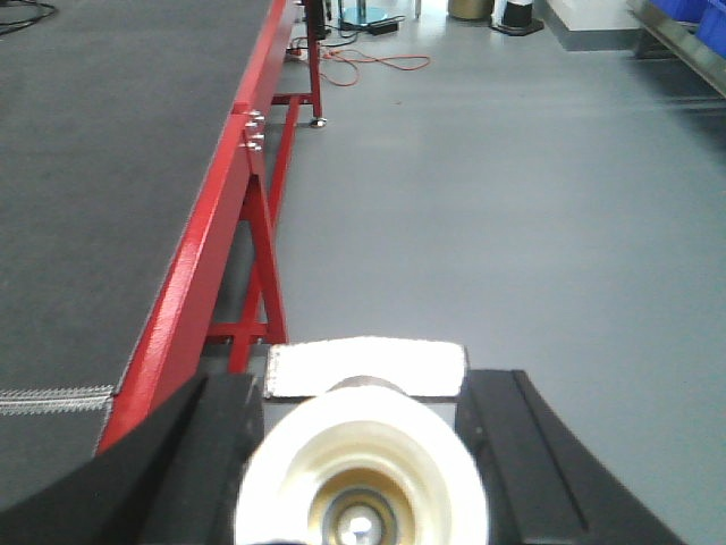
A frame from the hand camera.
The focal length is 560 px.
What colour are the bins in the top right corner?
Blue
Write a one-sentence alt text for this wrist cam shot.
A round white part with a metal centre sits between dark gripper jaws, above a grey floor beside a red-framed table.
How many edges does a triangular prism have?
Nine edges
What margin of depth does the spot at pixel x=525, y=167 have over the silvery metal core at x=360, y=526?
about 197 cm
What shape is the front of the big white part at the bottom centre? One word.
Round
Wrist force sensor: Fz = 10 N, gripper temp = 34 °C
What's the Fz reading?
The wrist force sensor reads an Fz of 10 N.
